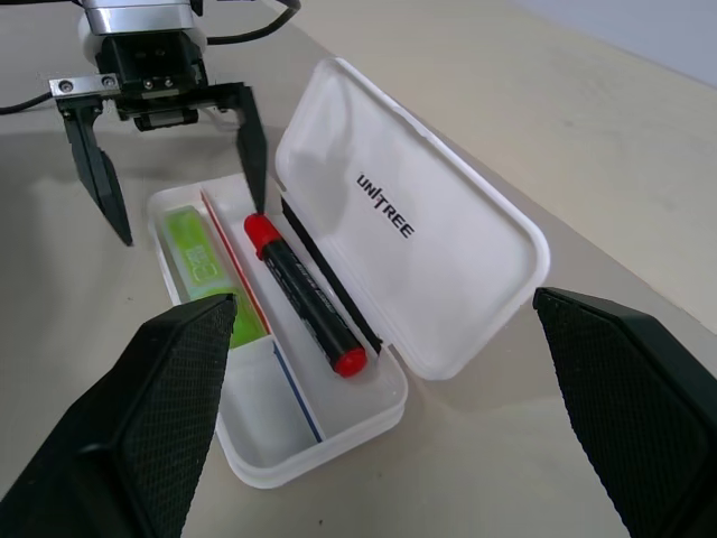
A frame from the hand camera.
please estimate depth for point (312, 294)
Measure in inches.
9.5
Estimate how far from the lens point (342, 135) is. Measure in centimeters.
26.6
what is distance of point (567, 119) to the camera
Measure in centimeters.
44.5
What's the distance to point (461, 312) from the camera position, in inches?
7.8
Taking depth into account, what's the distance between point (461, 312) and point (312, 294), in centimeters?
8.3
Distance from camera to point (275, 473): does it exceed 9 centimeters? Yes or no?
Yes.
